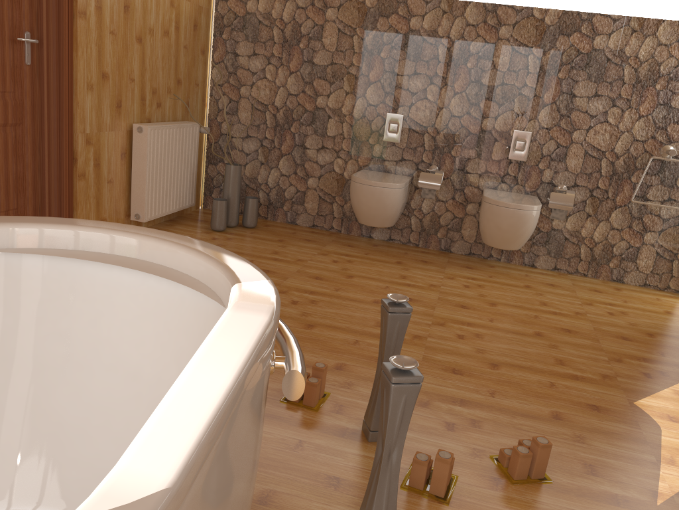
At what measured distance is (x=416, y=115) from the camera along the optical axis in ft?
13.6

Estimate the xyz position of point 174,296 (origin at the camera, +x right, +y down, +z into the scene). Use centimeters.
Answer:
(-36, 9, 129)

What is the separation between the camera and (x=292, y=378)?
103 centimetres

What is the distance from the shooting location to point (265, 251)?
378 centimetres

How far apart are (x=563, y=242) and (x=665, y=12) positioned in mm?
1555

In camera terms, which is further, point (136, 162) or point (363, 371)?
point (136, 162)

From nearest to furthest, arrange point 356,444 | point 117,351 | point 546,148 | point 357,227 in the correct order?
point 117,351, point 356,444, point 546,148, point 357,227

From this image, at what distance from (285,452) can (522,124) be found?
9.88 ft

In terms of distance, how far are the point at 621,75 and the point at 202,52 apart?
288cm

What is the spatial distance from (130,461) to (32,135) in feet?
9.21

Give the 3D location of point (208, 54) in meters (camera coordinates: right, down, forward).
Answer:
(-0.98, -1.49, 4.39)

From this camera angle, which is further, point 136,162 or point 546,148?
point 546,148

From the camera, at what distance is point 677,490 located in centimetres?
182

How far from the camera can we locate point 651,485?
1830 millimetres

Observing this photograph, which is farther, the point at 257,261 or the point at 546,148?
the point at 546,148

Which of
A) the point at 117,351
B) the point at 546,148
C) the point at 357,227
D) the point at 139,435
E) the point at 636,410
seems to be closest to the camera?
the point at 139,435

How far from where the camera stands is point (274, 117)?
14.4 feet

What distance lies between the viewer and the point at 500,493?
1698 millimetres

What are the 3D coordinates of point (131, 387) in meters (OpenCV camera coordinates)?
(-0.47, 0.30, 1.34)

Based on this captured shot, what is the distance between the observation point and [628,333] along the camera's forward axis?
3.14 m

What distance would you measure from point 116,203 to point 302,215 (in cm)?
142

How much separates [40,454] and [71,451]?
0.23 feet

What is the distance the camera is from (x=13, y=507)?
1.30 m
